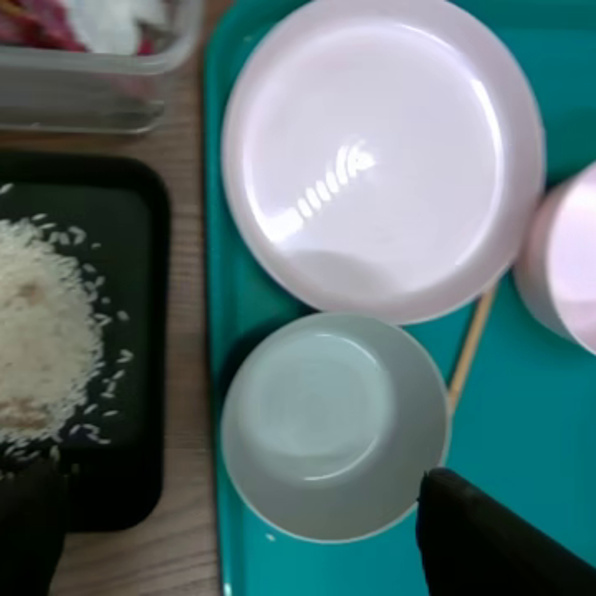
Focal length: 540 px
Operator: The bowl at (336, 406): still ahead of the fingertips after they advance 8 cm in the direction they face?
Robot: yes
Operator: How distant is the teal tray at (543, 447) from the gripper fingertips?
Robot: The fingertips are 0.320 m from the teal tray at (543, 447).
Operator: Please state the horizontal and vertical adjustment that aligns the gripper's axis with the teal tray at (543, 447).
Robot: To line the gripper up with the teal tray at (543, 447) in its own frame, it should move 0.192 m to the right and 0.165 m down.
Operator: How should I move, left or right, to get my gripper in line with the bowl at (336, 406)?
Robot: right
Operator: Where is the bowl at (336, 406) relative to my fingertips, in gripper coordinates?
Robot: The hand-frame displacement from the fingertips to the bowl at (336, 406) is 0.054 m to the right, 0.123 m down and 0.185 m forward.
